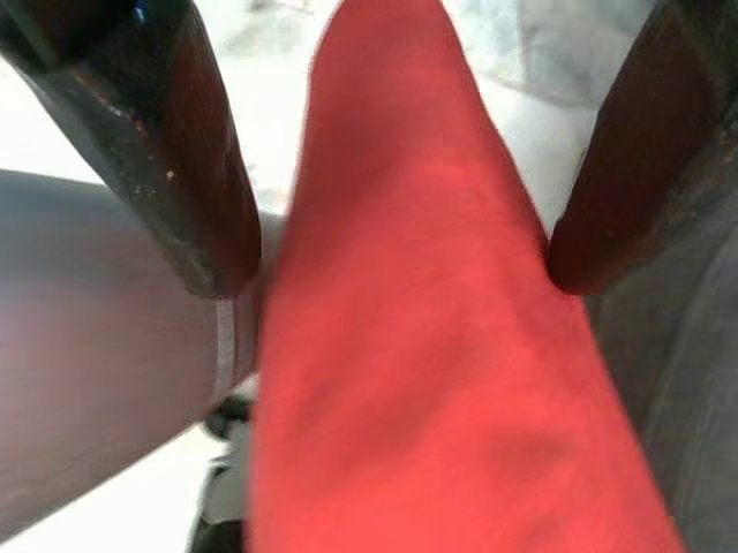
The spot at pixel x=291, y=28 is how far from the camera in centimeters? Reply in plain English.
The depth is 66 cm.
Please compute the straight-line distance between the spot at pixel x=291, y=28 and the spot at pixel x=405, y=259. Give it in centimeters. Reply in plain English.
I get 69 cm.
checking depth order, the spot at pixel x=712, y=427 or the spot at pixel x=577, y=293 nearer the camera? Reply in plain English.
It looks like the spot at pixel x=577, y=293 is nearer.
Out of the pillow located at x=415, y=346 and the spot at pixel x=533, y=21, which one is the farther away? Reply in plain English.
The spot at pixel x=533, y=21 is more distant.
